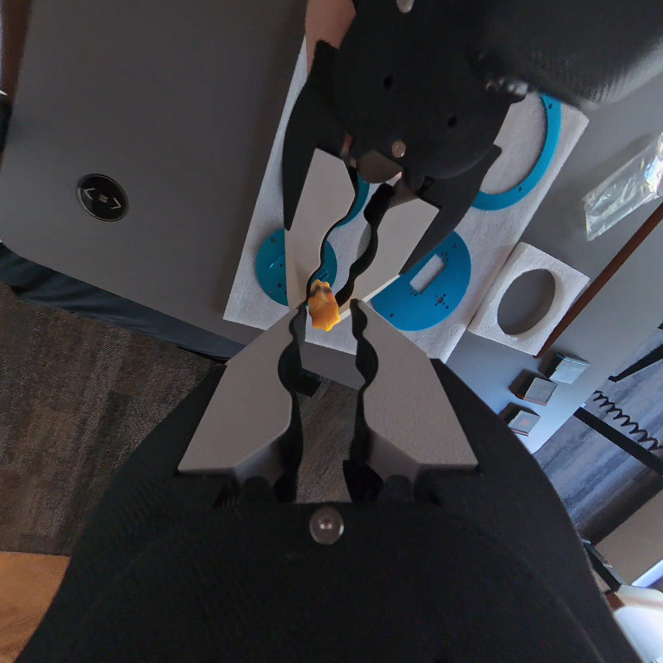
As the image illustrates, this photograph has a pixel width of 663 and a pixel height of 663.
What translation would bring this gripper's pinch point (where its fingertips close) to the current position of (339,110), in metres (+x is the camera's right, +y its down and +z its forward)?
(0.005, -0.077, -0.040)

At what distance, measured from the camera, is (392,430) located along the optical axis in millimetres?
72

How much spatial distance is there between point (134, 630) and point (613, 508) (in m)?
3.345

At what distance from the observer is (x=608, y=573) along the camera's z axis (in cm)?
101.1

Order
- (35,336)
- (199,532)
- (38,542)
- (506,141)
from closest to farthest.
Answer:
1. (199,532)
2. (506,141)
3. (35,336)
4. (38,542)

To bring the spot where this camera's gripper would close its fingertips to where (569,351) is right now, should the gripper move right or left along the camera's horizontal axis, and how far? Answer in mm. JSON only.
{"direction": "right", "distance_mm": 353}

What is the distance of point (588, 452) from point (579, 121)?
229.2 cm

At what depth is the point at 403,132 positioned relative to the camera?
11.7 centimetres

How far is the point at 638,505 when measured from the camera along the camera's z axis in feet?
7.066

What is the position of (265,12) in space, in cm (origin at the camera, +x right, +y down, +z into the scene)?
(-4.8, -23.2, 20.2)

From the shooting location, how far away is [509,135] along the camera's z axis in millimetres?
269

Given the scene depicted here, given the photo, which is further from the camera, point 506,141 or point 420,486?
point 506,141

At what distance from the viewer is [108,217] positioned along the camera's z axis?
9.18 inches

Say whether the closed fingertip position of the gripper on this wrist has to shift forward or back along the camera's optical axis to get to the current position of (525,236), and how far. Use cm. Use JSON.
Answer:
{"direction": "forward", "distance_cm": 16.6}

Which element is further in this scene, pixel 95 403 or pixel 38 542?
pixel 38 542

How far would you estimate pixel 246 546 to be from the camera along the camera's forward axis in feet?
0.156

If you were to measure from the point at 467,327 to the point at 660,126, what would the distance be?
0.930 ft

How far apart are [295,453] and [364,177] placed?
0.149m

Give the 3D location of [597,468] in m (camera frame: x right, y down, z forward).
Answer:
(1.804, 0.927, 1.888)

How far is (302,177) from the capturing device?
132 mm

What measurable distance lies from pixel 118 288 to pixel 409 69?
0.278m

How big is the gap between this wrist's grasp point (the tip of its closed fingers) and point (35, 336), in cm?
120.7

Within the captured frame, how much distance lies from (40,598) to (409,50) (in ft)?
7.881

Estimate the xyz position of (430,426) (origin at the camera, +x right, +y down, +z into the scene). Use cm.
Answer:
(2.6, 2.5, 7.3)

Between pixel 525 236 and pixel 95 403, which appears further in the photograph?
pixel 95 403

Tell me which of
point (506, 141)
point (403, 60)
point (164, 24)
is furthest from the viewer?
point (506, 141)

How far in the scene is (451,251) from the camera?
30.4 cm
